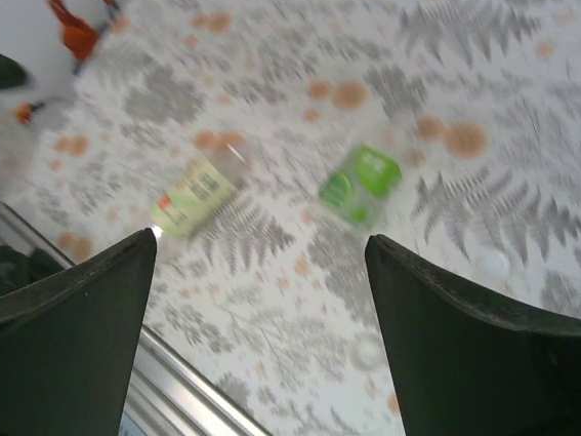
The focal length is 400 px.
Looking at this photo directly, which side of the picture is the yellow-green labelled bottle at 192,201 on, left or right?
left
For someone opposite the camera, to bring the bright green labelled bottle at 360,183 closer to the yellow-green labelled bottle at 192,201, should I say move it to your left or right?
right
